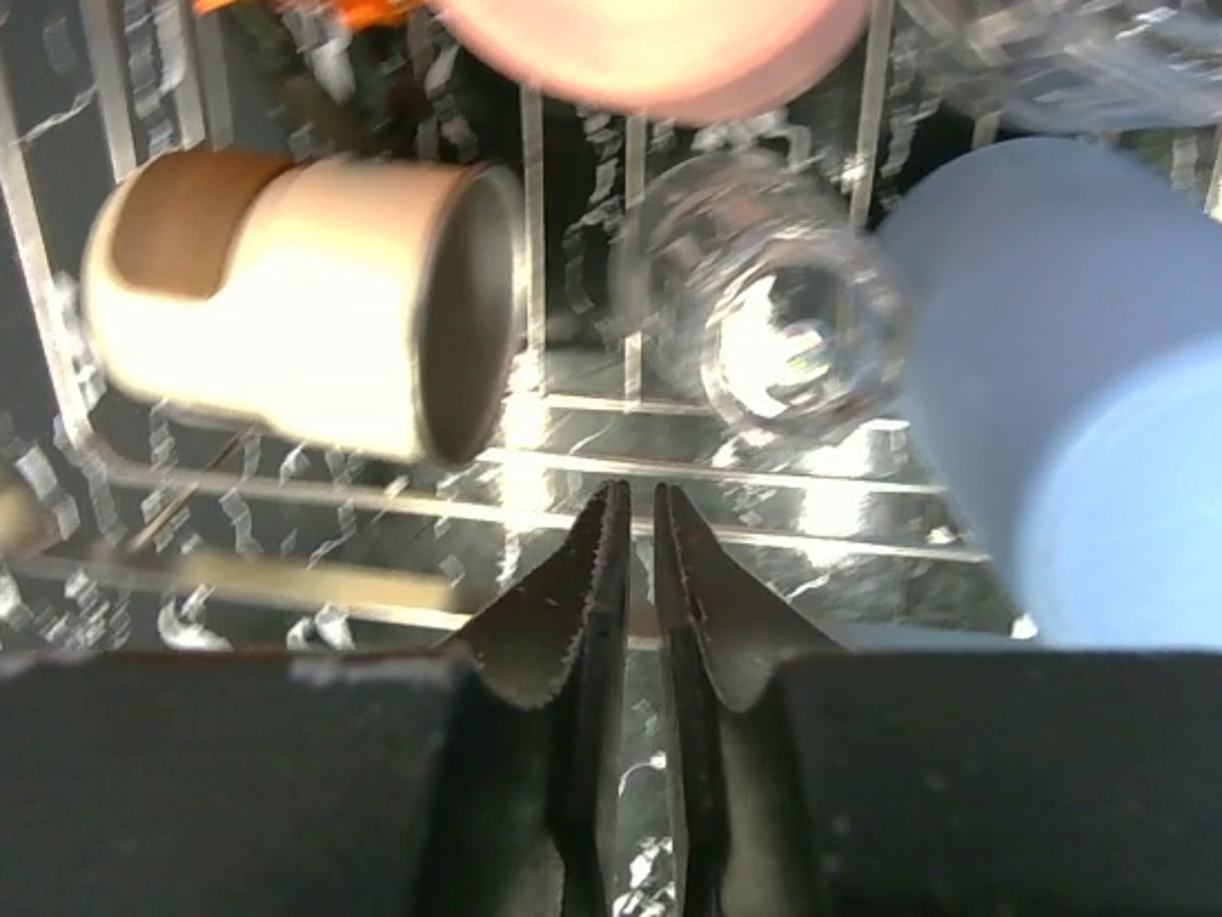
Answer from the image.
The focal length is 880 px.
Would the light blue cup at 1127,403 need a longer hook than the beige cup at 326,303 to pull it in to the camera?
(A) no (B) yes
A

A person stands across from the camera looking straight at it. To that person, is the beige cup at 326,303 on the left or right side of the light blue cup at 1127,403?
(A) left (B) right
B

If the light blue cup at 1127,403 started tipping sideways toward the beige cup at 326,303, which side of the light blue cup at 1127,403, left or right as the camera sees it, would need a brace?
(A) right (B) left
B

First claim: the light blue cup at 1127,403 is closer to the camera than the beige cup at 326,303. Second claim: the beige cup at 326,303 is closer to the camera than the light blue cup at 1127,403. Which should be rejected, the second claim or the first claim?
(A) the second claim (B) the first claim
A

